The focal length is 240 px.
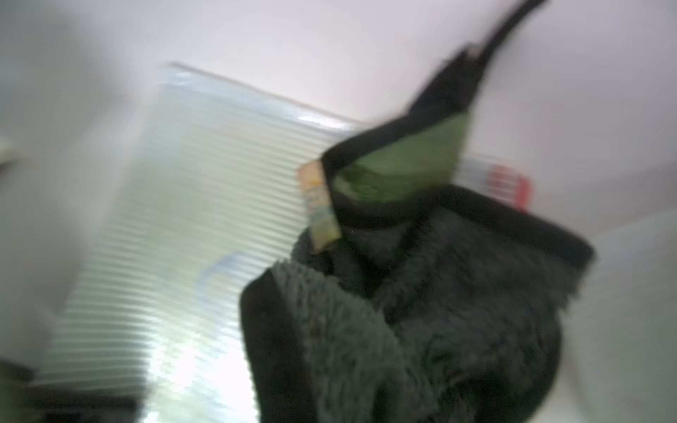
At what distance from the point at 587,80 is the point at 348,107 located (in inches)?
4.31

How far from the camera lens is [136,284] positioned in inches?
4.51

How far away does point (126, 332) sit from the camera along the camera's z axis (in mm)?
114

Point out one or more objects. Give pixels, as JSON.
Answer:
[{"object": "dark grey fluffy cloth", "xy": [403, 330]}]

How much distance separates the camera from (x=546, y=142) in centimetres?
10.8

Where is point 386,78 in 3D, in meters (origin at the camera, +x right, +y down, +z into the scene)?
(0.023, -0.059, 0.114)

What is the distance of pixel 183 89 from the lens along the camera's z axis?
0.119 metres

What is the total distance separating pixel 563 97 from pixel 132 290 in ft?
0.721

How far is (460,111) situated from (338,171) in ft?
0.203

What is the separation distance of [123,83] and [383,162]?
0.136m

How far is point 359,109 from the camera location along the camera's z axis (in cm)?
11.3

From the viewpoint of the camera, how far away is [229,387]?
4.34 inches

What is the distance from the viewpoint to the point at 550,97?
0.108 metres

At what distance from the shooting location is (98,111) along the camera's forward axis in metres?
0.119

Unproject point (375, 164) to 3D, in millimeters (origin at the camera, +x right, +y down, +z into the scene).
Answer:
(17, -20, 107)
